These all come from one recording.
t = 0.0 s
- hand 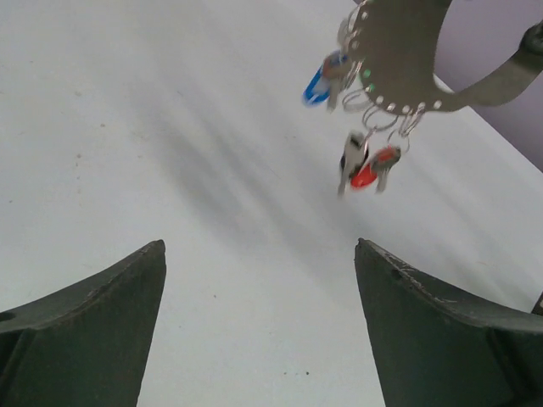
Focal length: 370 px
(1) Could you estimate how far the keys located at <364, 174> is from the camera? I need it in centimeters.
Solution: It's about 28.2 centimeters away.
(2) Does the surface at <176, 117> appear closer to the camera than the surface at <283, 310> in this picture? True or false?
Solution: False
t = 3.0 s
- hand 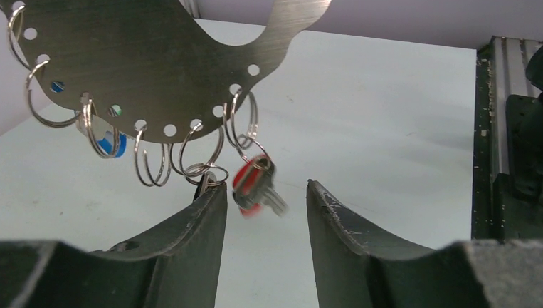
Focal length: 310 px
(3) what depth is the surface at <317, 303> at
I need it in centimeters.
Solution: 28.6 centimeters from the camera.
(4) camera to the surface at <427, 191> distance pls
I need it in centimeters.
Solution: It's about 36.3 centimeters away.
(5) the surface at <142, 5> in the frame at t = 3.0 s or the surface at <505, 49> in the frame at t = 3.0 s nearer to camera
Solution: The surface at <142, 5> in the frame at t = 3.0 s.
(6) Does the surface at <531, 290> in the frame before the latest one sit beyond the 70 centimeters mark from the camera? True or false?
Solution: False
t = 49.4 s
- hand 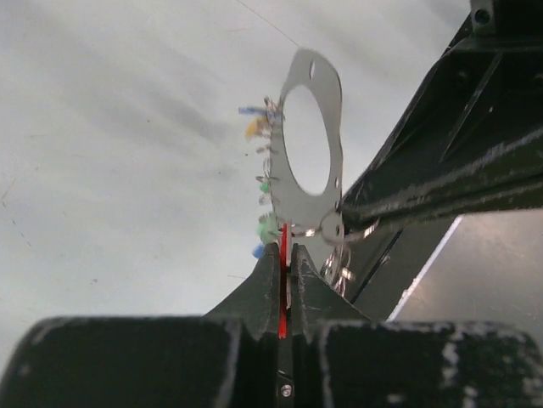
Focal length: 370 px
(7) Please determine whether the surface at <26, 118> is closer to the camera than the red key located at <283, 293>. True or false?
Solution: False
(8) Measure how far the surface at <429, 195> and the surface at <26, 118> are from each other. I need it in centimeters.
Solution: About 38.9 centimeters, straight-line.
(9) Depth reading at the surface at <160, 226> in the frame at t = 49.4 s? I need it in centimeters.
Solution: 40.9 centimeters from the camera.
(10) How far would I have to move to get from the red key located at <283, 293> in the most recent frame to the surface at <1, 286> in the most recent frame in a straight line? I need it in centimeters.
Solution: Around 41.2 centimeters, point to point.
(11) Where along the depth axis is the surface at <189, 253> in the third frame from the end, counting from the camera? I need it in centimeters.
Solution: Maybe 34.2 centimeters.
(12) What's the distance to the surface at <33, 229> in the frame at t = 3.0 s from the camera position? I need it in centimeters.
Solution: Maybe 37.1 centimeters.
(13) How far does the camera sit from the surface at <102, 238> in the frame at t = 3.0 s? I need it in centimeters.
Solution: The surface at <102, 238> in the frame at t = 3.0 s sits about 35.5 centimeters away.
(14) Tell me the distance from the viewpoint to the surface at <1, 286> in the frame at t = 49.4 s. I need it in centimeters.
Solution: The depth is 38.9 centimeters.
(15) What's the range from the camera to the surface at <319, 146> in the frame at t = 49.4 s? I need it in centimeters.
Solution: Depth: 42.8 centimeters.
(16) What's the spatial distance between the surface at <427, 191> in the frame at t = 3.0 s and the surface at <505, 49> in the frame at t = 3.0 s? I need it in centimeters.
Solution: Best guess: 40.4 centimeters.
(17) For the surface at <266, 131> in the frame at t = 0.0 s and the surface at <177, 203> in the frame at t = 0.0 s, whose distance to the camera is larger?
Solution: The surface at <266, 131> in the frame at t = 0.0 s, by depth.
